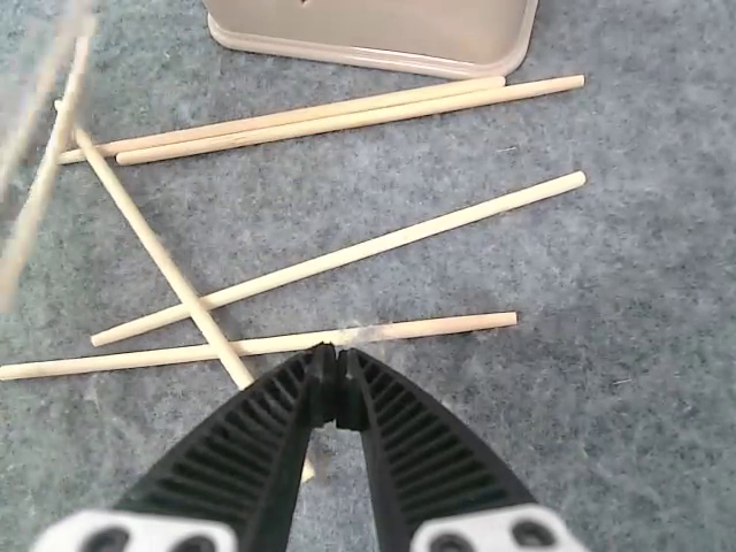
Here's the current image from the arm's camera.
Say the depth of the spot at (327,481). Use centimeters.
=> 17.5 cm
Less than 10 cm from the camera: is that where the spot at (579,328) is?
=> no
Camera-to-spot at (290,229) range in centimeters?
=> 20.6 cm
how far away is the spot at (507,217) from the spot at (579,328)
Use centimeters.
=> 4.8 cm
